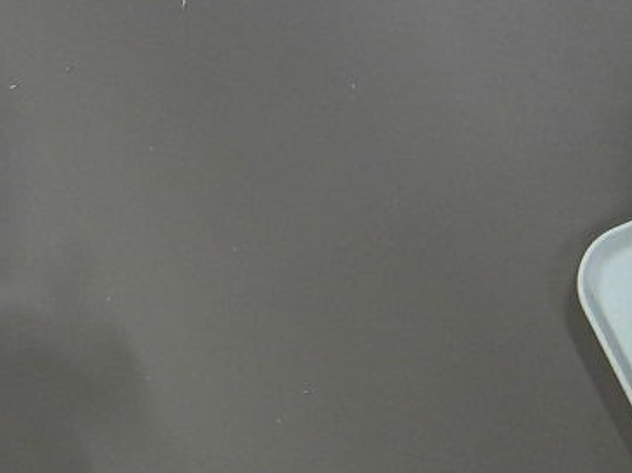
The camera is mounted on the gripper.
the point at (483,0) to the point at (279,28) straight line (inches)	4.9
spatial distance the point at (552,333) to the point at (91,385) (inches)	10.3
the point at (91,385) depth from viewpoint (inches)	18.0
Euclidean distance the point at (350,268) to the point at (171,360) (inches)	4.5
camera-to-point at (171,360) distance (inches)	18.0
